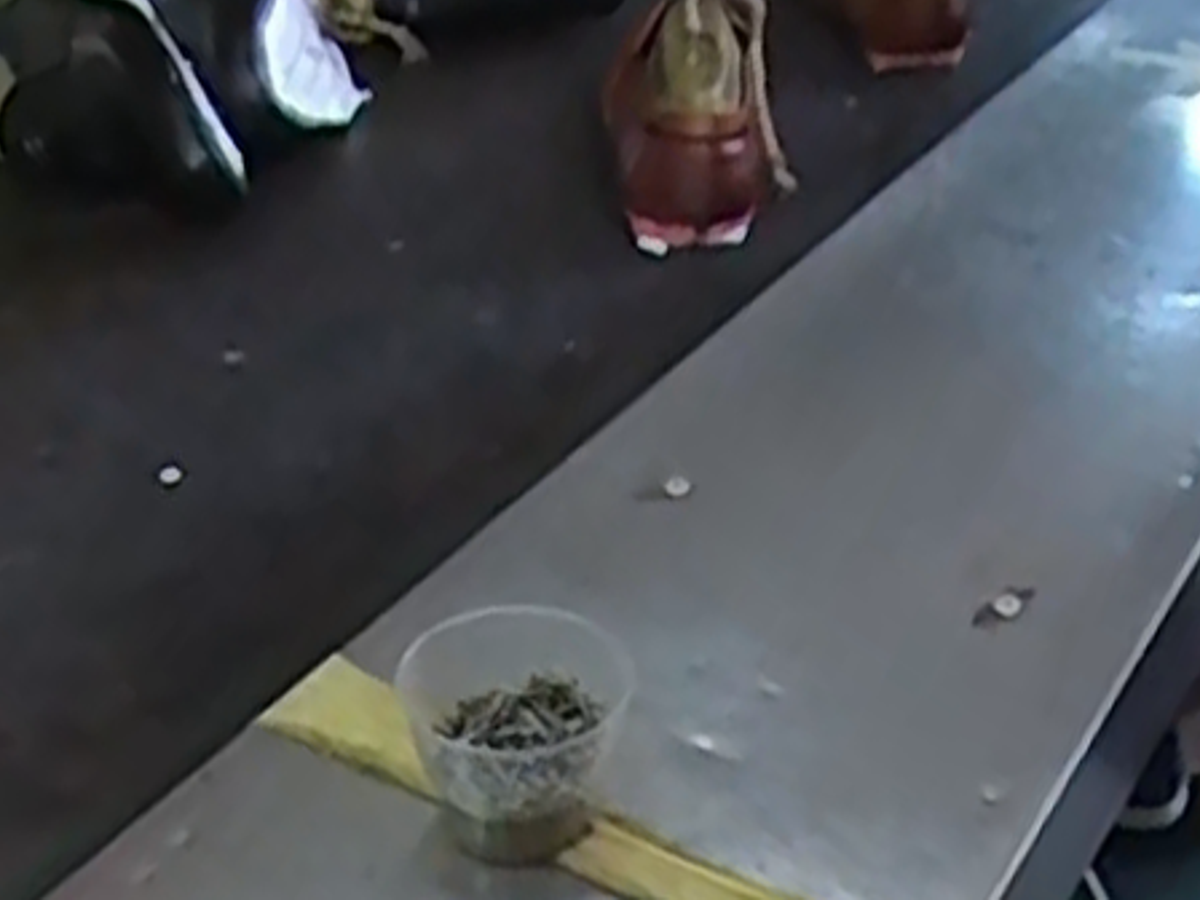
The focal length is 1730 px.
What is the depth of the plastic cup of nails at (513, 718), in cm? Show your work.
Edge pixels: (513, 605), (513, 864)
Physical size ≈ 7.7 cm
Apparent size = 864 - 605 = 259 px
Distance from the camera = focal length × physical size / apparent size = 1730 × 7.7 / 259 = 51.4 cm
